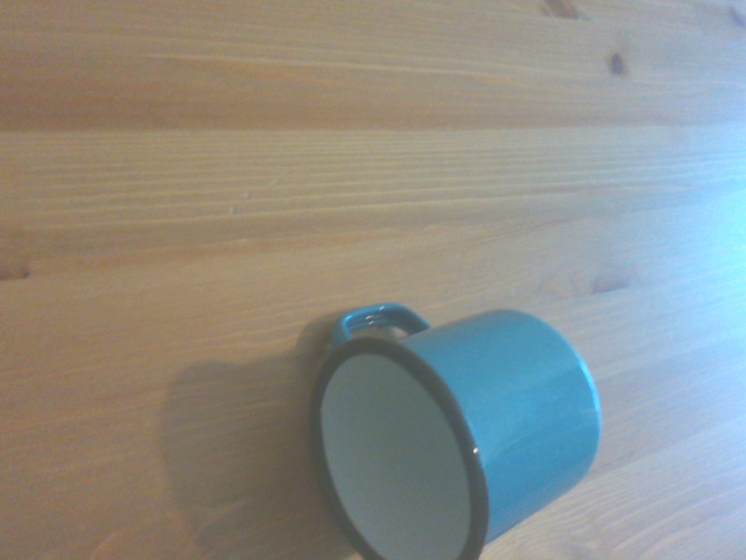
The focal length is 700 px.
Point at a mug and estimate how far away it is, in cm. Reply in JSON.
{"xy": [451, 428], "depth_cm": 23.4}
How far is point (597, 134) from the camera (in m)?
0.465
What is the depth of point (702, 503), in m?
0.402
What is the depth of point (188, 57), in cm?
32.5
